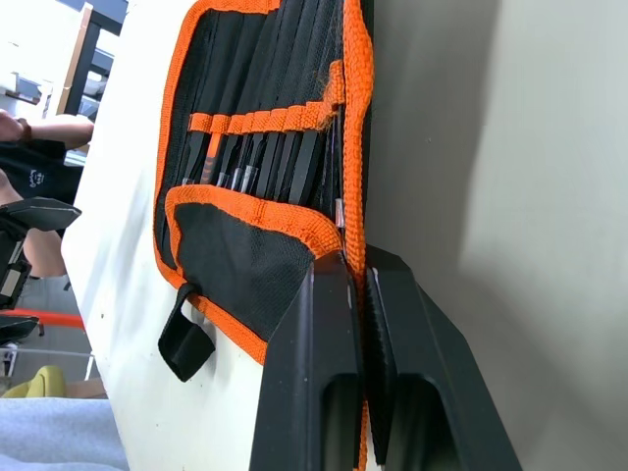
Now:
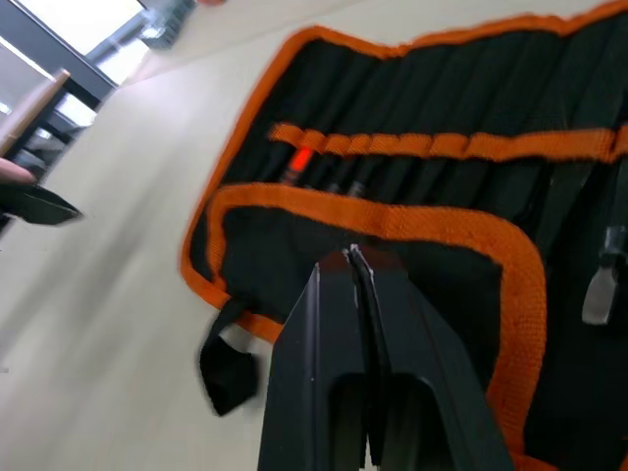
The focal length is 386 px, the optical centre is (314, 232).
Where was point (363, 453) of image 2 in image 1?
on the gripper
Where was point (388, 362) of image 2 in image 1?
on the gripper
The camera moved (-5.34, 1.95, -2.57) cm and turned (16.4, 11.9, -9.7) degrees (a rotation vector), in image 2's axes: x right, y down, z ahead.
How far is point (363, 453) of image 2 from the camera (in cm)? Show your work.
In image 1: it moves with the camera, so can't triangulate
Depth ≈ 6.1 cm
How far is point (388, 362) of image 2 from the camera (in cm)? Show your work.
In image 1: it moves with the camera, so can't triangulate
Depth ≈ 6.0 cm
